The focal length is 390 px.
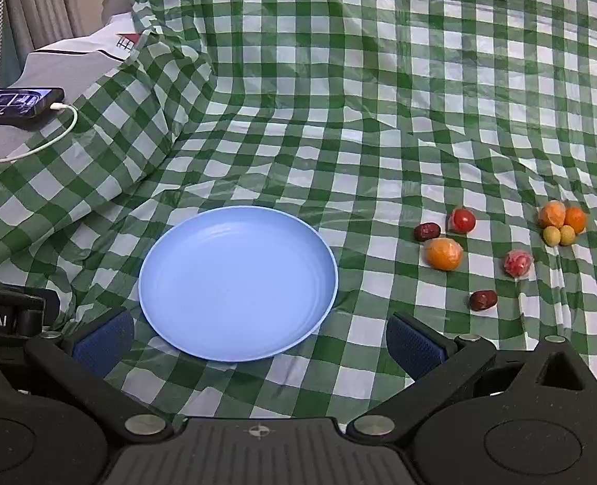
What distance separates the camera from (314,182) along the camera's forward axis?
52.4 cm

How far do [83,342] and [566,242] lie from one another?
54.1 cm

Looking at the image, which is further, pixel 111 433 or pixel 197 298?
pixel 197 298

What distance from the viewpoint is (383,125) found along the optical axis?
1.982ft

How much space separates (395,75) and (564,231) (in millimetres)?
373

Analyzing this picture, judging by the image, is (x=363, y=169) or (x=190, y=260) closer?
(x=190, y=260)

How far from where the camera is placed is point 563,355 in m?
0.076

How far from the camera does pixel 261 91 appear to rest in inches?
26.04

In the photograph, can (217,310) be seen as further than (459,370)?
Yes

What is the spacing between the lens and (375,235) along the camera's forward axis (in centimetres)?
45.3

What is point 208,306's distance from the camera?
37.7 centimetres

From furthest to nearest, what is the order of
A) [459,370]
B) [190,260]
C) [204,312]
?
[190,260]
[204,312]
[459,370]

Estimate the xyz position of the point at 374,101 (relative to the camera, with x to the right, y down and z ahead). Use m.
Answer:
(0.132, -0.236, 0.620)

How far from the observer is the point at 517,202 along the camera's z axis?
1.608 feet

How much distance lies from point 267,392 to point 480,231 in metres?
0.323

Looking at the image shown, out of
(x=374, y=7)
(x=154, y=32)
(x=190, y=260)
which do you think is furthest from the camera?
(x=374, y=7)

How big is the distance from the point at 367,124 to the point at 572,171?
0.369m

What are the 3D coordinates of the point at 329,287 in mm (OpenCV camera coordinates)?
(30, 44, 380)

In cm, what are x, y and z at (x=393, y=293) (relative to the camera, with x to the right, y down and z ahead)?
(9.9, 5.3, 39.4)

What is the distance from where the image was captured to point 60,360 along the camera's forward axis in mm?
71

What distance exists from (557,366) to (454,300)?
330mm

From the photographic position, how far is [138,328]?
0.346 m

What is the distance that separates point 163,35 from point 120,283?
0.413 metres
